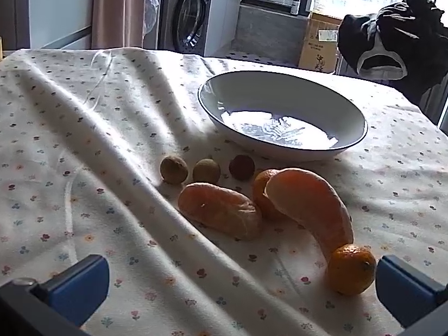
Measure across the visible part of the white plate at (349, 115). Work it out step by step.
Actual size ~ 19.5 cm
Edges: (209, 116), (365, 118)
Apparent size = sqrt((365 - 209)**2 + (118 - 116)**2) = 156 px
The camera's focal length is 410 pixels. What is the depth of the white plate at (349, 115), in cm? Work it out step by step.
Distance from the camera = focal length * actual size / apparent size = 410 * 19.5 / 156 = 51.2 cm
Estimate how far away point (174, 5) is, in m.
1.833
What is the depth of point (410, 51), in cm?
128.1
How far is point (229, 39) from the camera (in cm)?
286.6
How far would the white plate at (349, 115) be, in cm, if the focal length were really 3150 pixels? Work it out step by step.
Distance from the camera = focal length * actual size / apparent size = 3150 * 19.5 / 156 = 393.8 cm
